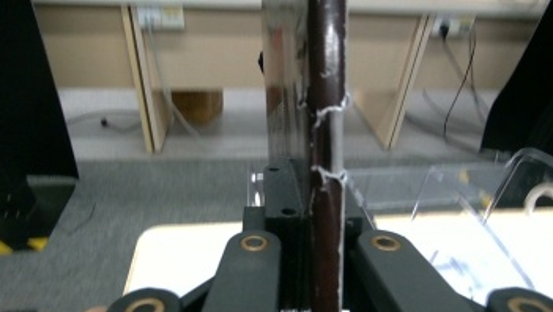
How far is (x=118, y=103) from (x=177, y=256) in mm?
1943

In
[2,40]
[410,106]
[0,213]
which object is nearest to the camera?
[2,40]

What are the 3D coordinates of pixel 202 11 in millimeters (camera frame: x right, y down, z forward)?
(-282, -547, 1303)

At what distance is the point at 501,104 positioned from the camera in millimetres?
1393

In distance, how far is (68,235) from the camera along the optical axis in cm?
119.4

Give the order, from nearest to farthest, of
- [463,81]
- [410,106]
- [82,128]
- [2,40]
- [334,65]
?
[334,65], [2,40], [463,81], [82,128], [410,106]

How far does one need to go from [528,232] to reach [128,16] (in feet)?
4.460

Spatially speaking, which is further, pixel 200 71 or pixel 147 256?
pixel 200 71

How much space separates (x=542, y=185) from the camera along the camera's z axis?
0.274 m

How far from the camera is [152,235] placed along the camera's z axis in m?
0.374

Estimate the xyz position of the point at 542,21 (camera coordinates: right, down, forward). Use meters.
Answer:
(0.916, -0.463, 1.196)

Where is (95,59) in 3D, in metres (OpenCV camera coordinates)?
(-0.723, -0.386, 1.352)

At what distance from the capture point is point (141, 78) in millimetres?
1417

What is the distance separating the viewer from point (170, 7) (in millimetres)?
1276

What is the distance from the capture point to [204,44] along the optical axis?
1380mm

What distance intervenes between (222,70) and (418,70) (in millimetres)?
876

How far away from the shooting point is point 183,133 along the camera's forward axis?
1.824 metres

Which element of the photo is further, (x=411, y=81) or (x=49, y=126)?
(x=411, y=81)

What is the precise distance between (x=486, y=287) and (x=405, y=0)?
129.5cm

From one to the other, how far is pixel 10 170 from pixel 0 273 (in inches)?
13.28

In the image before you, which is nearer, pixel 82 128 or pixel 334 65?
pixel 334 65

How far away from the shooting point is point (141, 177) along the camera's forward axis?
1493 millimetres

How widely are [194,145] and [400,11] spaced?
1.109 meters
